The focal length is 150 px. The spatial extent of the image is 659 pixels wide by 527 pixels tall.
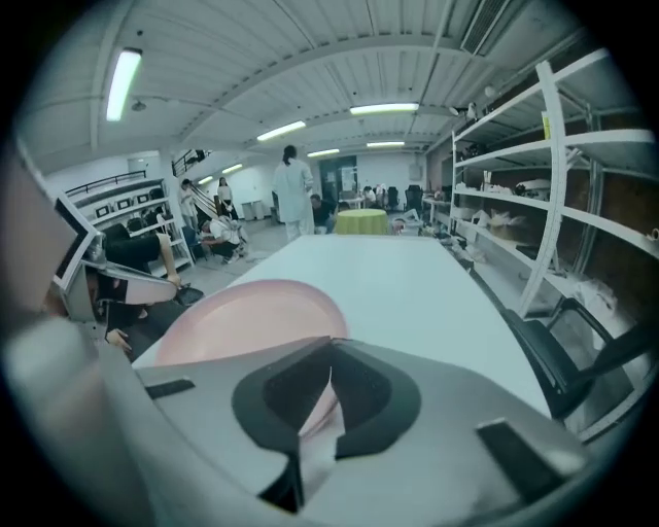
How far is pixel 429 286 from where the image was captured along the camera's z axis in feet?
1.006

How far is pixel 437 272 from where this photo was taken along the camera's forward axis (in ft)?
1.159

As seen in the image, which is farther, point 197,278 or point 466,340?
point 197,278

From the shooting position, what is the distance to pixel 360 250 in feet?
1.711

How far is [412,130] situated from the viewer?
366.6 cm

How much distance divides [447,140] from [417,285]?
5414 mm

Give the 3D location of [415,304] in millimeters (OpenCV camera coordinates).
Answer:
(160, 84, 265)

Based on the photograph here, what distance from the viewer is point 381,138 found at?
4327 millimetres

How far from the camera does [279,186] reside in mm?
1697

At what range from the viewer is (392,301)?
11.12 inches

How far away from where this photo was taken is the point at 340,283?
35.6cm

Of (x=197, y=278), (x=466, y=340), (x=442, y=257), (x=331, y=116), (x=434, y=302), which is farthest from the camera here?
(x=331, y=116)

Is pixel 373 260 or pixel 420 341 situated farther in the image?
pixel 373 260

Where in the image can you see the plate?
(242, 319)

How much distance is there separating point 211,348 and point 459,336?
383 millimetres

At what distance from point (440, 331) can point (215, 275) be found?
2.948m

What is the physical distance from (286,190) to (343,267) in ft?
5.251

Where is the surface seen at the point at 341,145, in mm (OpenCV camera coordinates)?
(377, -4043, 4774)
